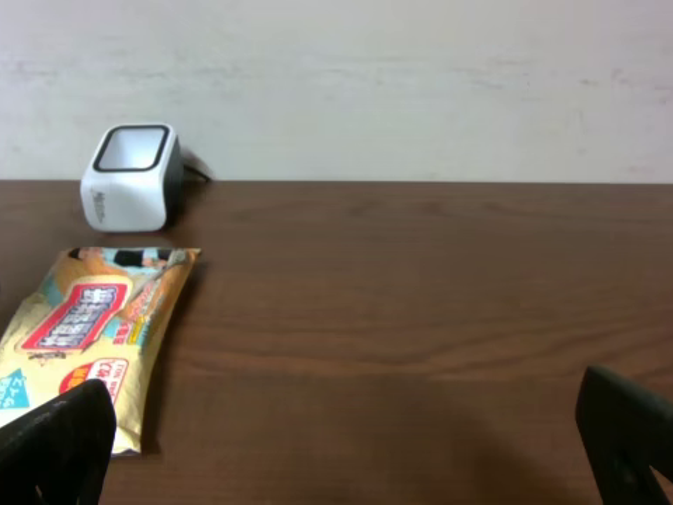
how far is the yellow wipes packet away from the gripper tips
(in cm) Roughly is fine. Just the number.
=> 27
